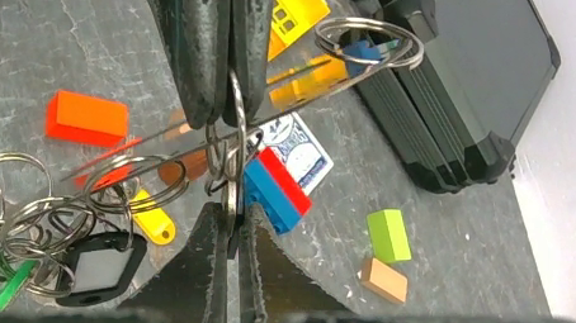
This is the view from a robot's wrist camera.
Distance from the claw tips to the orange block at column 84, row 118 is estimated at 9.9 inches.
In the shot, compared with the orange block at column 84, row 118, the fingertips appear lower.
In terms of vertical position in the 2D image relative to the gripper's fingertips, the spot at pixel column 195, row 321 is further down.
